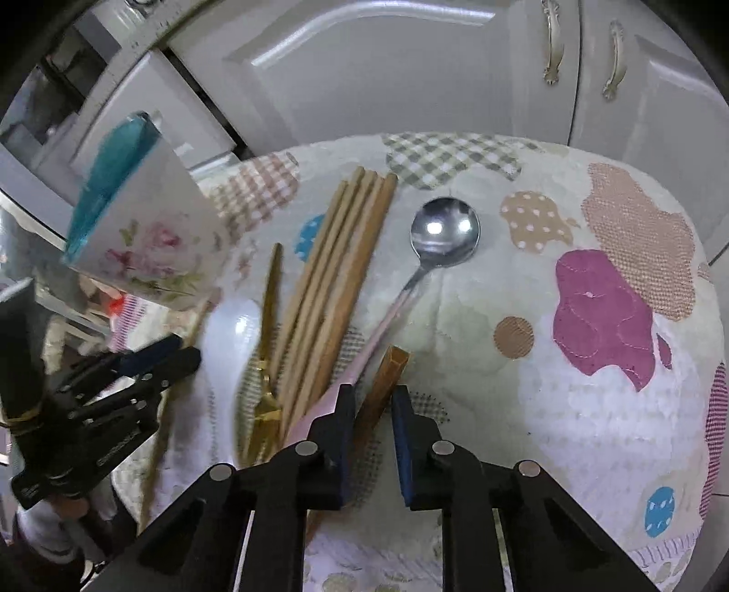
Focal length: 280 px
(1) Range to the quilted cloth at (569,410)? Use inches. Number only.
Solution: 4.1
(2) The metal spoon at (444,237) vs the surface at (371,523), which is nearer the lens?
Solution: surface at (371,523)
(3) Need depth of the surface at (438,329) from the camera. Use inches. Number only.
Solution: 5.4
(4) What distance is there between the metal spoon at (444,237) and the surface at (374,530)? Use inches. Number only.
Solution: 6.0
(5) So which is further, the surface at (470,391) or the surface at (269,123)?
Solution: surface at (269,123)
